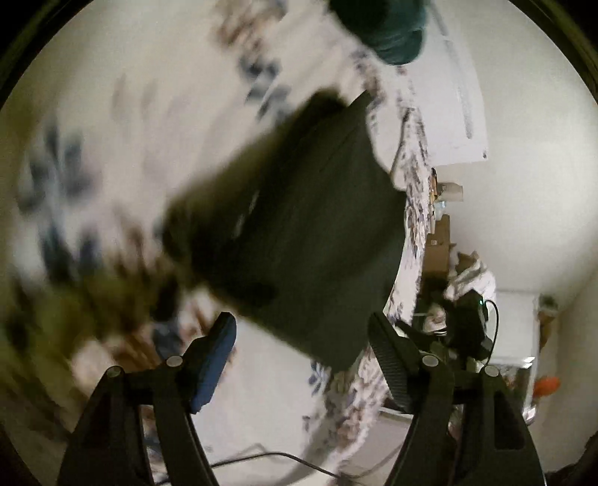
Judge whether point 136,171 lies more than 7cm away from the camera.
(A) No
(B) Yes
B
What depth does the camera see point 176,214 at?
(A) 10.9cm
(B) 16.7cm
A
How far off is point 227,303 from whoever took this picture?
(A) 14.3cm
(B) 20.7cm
A
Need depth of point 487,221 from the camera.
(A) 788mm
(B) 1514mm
B
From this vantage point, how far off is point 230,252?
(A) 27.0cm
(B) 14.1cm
B
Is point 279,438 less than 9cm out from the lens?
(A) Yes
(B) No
B
